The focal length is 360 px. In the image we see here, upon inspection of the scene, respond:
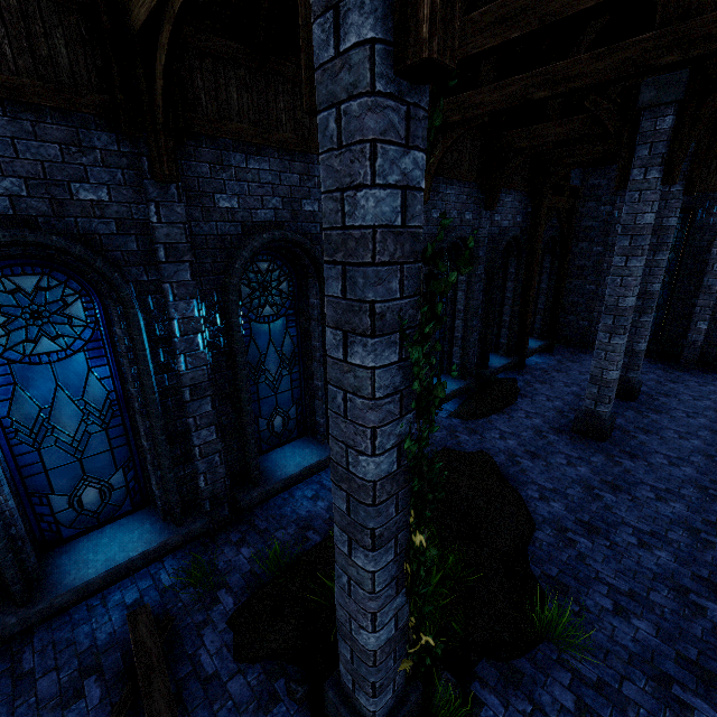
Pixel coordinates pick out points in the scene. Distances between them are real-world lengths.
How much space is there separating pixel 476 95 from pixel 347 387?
6466 millimetres

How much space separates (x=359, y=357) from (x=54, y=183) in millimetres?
4019

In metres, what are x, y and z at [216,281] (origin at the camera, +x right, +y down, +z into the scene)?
(-2.04, -1.10, 5.15)

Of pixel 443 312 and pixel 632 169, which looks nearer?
pixel 632 169

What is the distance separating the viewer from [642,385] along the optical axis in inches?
453

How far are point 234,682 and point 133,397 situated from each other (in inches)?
139

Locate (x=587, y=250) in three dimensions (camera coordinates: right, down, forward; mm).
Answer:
(9256, -4368, 14484)

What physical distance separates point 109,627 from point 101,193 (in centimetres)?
529

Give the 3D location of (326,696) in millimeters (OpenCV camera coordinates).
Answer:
(-310, 3281, 3482)

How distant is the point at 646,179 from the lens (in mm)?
6863

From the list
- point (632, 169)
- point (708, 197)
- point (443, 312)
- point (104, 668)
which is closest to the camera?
point (104, 668)

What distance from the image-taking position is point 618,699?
3746mm

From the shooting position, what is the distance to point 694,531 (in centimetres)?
584

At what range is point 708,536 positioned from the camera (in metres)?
5.75

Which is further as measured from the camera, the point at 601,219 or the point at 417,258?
the point at 601,219

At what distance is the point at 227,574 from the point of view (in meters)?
5.23

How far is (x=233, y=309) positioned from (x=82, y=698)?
4.67 m

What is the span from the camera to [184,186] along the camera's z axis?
4.60 meters

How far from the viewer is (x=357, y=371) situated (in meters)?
2.19

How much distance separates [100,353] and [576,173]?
1618cm

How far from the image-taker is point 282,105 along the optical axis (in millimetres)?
5215

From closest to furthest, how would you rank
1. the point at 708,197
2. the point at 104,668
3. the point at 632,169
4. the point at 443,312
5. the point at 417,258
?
the point at 417,258 → the point at 104,668 → the point at 632,169 → the point at 443,312 → the point at 708,197

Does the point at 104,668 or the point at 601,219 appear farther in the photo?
the point at 601,219
